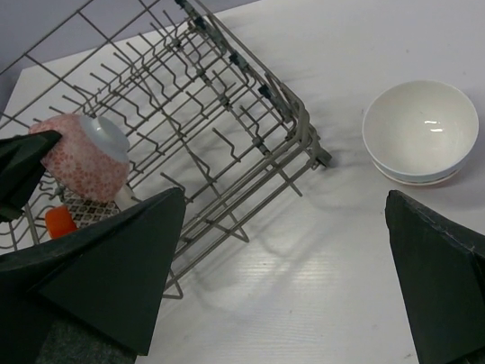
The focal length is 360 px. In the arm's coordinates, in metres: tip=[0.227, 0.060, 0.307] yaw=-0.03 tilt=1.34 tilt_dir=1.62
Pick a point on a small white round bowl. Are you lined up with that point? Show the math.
Small white round bowl: pixel (420, 124)
Going straight down, the gripper lands at: (376, 280)
Error right in the picture ≈ 0.073 m
Error up in the picture ≈ 0.175 m
Picture right, in the arm's axes = (cos(yaw), sin(yaw)) = (cos(-0.03), sin(-0.03)) = (1.000, -0.030)
Picture up, in the arm's axes = (-sin(yaw), cos(yaw)) = (0.030, 1.000)
Move = error right * picture right + error up * picture up = 0.073 * (1.000, -0.030) + 0.175 * (0.030, 1.000) = (0.078, 0.173) m
Target = tip + move = (0.227, 0.060) + (0.078, 0.173) = (0.305, 0.233) m
Distance to move = sqrt(0.078^2 + 0.173^2) = 0.190 m
Lined up (within 0.02 m)? 0.190 >= 0.02, so no
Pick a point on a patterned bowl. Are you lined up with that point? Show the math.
Patterned bowl: pixel (88, 160)
Going straight down, the gripper lands at: (376, 280)
Error right in the picture ≈ -0.255 m
Error up in the picture ≈ 0.100 m
Picture right, in the arm's axes = (cos(yaw), sin(yaw)) = (cos(-0.03), sin(-0.03)) = (1.000, -0.030)
Picture up, in the arm's axes = (-sin(yaw), cos(yaw)) = (0.030, 1.000)
Move = error right * picture right + error up * picture up = -0.255 * (1.000, -0.030) + 0.100 * (0.030, 1.000) = (-0.252, 0.108) m
Target = tip + move = (0.227, 0.060) + (-0.252, 0.108) = (-0.025, 0.168) m
Distance to move = sqrt((-0.252)^2 + 0.108^2) = 0.274 m
Lined up (within 0.02 m)? 0.274 >= 0.02, so no
